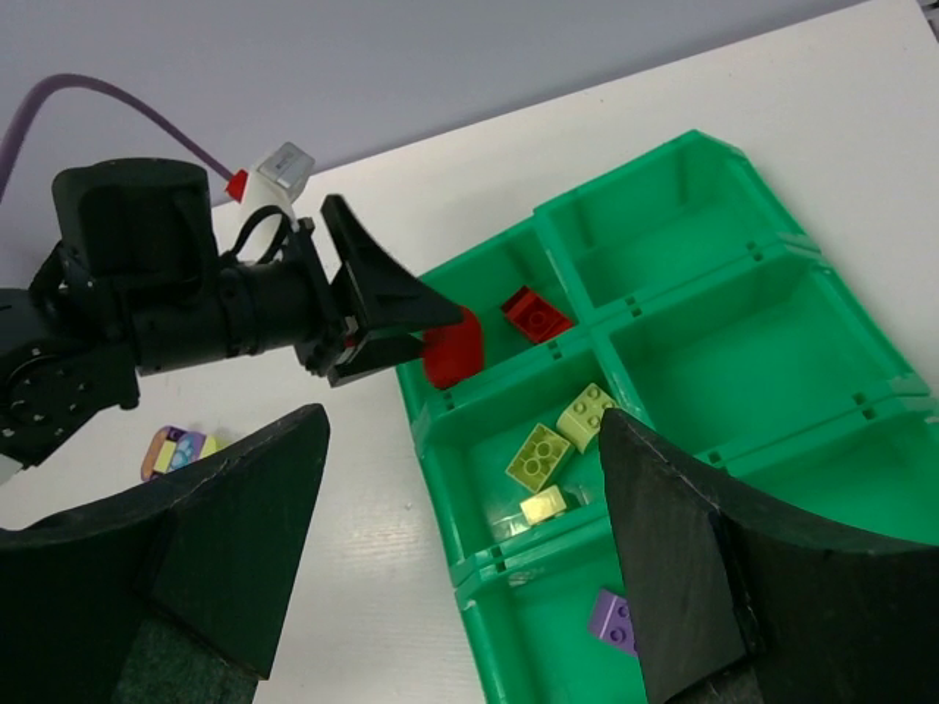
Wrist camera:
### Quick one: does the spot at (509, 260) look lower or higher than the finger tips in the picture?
higher

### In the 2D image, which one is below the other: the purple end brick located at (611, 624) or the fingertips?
the purple end brick located at (611, 624)

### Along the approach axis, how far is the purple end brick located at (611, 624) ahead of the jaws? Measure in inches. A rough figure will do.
1 inch

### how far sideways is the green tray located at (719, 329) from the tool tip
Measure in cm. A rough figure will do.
right 19 centimeters

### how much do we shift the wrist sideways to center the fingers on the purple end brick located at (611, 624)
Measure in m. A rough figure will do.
right 0.09 meters

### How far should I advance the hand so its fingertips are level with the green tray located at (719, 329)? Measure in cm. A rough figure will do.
22 centimeters

